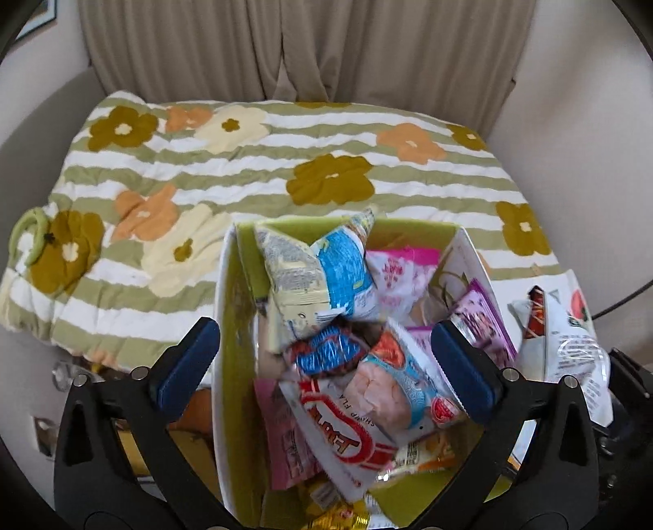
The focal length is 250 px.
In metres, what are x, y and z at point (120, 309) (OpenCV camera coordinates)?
(-0.489, 0.138, 0.435)

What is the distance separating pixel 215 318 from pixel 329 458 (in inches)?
5.54

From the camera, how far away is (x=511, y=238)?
695 mm

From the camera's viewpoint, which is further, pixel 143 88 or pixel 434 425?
pixel 143 88

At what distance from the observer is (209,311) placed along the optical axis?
0.476 meters

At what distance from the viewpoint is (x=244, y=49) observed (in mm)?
826

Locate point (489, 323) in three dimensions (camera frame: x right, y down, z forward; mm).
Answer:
(155, 69, 196)

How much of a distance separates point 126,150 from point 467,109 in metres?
1.660

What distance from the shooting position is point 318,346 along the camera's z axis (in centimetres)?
21.6

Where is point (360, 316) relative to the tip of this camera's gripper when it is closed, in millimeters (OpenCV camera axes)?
(29, 21, 77)

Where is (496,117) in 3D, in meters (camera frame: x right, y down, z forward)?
(0.998, -0.782, 1.067)

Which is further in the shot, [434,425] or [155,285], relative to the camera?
[155,285]

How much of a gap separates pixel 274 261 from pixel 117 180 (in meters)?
0.766

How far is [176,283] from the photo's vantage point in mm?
506

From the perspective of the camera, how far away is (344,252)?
206mm

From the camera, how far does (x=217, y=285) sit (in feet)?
0.604

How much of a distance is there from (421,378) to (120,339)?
0.595 metres

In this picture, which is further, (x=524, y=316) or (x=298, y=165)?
(x=298, y=165)

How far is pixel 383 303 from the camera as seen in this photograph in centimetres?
25.9

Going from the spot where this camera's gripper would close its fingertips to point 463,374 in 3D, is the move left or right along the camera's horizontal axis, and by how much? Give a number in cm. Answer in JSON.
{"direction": "right", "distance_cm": 4.9}

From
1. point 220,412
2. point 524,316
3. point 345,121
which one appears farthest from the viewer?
point 345,121

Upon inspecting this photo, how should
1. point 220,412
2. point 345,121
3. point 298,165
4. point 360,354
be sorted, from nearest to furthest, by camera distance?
1. point 220,412
2. point 360,354
3. point 298,165
4. point 345,121

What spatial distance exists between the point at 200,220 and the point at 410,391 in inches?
24.83

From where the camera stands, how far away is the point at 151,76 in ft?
2.673

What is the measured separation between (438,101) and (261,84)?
952mm

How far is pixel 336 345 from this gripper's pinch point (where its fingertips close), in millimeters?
96

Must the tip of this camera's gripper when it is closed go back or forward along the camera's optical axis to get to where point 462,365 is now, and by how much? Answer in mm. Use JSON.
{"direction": "back", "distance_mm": 56}
